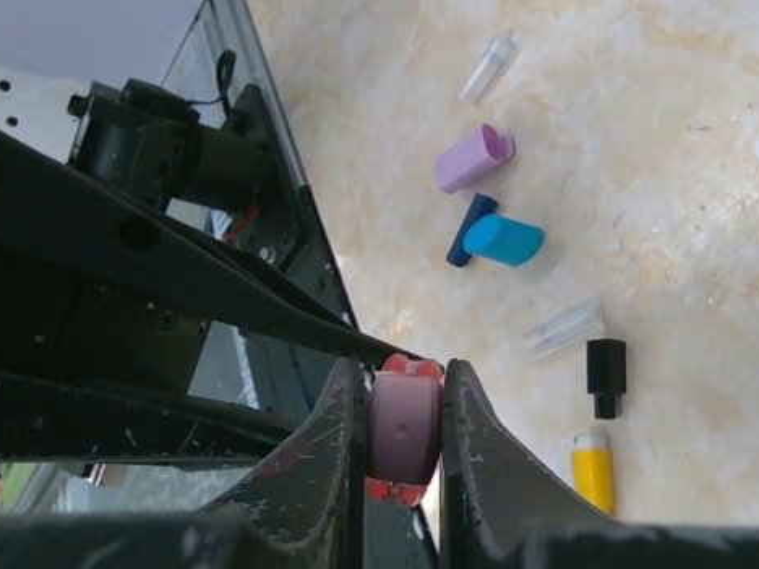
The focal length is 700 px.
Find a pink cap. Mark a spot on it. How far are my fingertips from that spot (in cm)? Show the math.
Where the fingertips would meet: at (413, 372), depth ≈ 14.9 cm
Pink cap: at (485, 148), depth ≈ 36.0 cm
Ahead = object depth - fingertip depth = 36.0 - 14.9 = 21.1 cm
Right of the fingertips ≈ 3.2 cm
Down from the fingertips ≈ -8.6 cm
Straight-line distance = √(ahead² + right² + down²) = √(21.1² + 3.2² + (-8.6)²) = 23.0 cm
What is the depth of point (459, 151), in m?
0.373
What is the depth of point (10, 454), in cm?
14.1
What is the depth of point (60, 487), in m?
0.833
